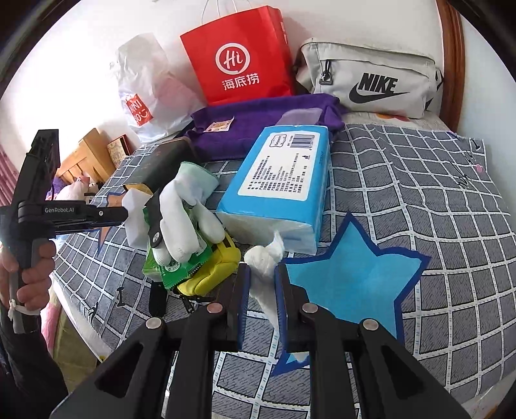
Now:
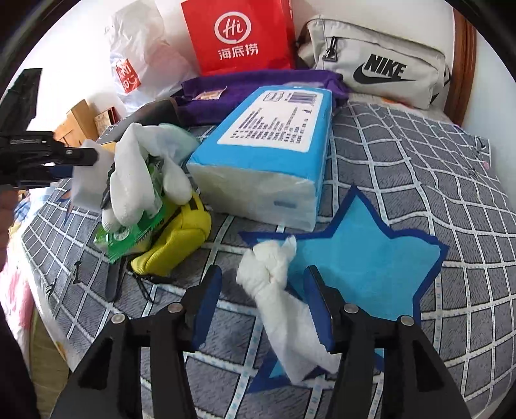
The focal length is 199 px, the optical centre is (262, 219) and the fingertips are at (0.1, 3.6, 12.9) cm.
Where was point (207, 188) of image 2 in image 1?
[233, 229]
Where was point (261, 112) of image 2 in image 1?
[269, 160]
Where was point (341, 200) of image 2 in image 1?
[338, 227]
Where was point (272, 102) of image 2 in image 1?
[277, 147]
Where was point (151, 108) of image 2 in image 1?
[170, 150]
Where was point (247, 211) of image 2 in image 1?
[264, 243]
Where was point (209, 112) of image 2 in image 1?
[221, 148]
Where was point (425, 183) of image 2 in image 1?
[411, 203]
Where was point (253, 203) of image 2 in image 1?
[268, 238]
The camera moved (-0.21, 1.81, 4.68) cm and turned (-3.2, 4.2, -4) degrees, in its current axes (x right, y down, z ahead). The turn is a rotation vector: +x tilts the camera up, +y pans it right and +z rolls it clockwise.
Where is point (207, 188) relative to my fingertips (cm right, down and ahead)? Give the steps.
Match in image 1: (233, 229)
Lens distortion: small
Without the rotation = (233, 229) rotated by (3.2, -4.2, 4) degrees = (218, 215)
Parallax in y = 215 − 188 = 27 px
Pixels from centre = 215 − 219 = -4 px
Depth = (focal length × move down − pixels from centre × move ahead) ÷ parallax = (199 × 1.81 − (-4) × 4.68) ÷ 27 = (360.19 − (-18.72)) ÷ 27 = 378.91 ÷ 27 = 14.0 cm
Right of the camera = (x − centre x) × depth ÷ focal length = (207 − 262) × 14.0 ÷ 199 = -3.9 cm
Down from the camera = (y − centre y) × depth ÷ focal length = (188 − 219) × 14.0 ÷ 199 = -2.2 cm
From the fingertips = (right, down, depth) − fingertips = (-3.9, -2.2, 14.0) − (0.1, 3.6, 12.9) = (-4.0, -5.8, 1.1) cm
Between the fingers? no
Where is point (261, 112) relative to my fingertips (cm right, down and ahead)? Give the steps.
Match in image 1: (269, 160)
Lens distortion: too large to triangulate
Depth ≈ 15.1 cm
Right of the camera ≈ -0.1 cm
Down from the camera ≈ -9.1 cm
From the fingertips = (right, down, depth) − fingertips = (-0.1, -9.1, 15.1) − (0.1, 3.6, 12.9) = (-0.2, -12.7, 2.2) cm
Between the fingers? no
